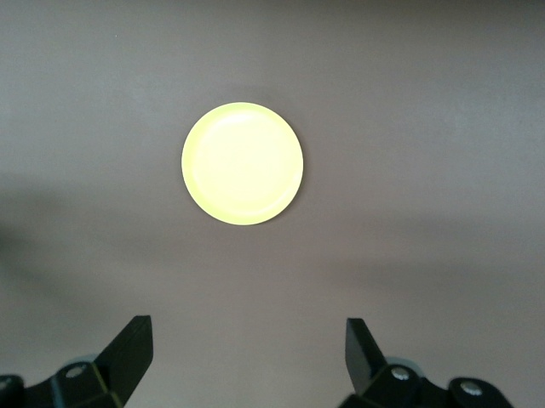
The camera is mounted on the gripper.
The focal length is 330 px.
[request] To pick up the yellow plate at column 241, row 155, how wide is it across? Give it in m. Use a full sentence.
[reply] The yellow plate at column 241, row 155 is roughly 0.186 m across.
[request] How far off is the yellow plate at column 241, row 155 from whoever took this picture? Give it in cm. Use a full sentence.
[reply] The range from the camera to the yellow plate at column 241, row 155 is 51.0 cm.
